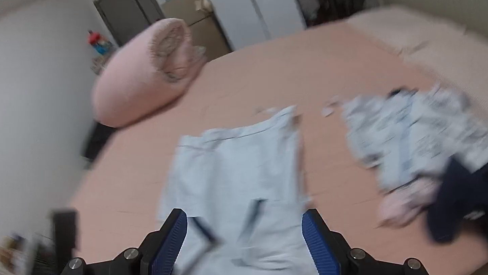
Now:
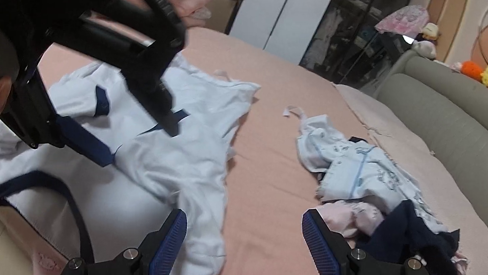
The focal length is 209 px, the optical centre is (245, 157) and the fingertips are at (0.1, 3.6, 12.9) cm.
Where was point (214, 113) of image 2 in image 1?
[277, 174]
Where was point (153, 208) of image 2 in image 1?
out of view
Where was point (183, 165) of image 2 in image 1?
[281, 242]
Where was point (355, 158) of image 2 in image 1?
[398, 131]
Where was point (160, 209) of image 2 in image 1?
out of view
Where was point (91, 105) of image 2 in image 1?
[203, 241]
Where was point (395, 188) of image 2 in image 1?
[442, 146]
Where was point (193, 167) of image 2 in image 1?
[288, 239]
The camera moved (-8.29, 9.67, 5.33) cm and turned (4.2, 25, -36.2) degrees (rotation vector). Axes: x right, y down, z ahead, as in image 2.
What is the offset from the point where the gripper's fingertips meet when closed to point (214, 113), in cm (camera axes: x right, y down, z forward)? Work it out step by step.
In image 1: (277, 174)
Lens distortion: small
Corrected for the turn = (277, 174) rotated by (-4.2, -25, 36.2) degrees = (168, 177)
Disparity in y = 177 − 113 = 64 px
Pixels from centre = 177 − 157 = 20 px
Depth = (focal length × move down − pixels from centre × move ahead) ÷ disparity = (209 × 9.67 − 20 × 5.33) ÷ 64 = (2021.03 − 106.6) ÷ 64 = 1914.43 ÷ 64 = 29.9 cm
Right of the camera ≈ -4.6 cm
Down from the camera ≈ -6.4 cm
Offset = (right, down, depth) − fingertips = (-4.6, -6.4, 29.9) − (0.1, 3.6, 12.9) = (-4.7, -10.0, 17.0) cm
Between the fingers? no
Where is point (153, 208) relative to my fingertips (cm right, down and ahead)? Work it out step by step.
In image 1: out of view, so can't triangulate
Depth ≈ 14.7 cm
Right of the camera ≈ -7.2 cm
Down from the camera ≈ 4.0 cm
Offset = (right, down, depth) − fingertips = (-7.2, 4.0, 14.7) − (0.1, 3.6, 12.9) = (-7.3, 0.4, 1.8) cm
Between the fingers? no
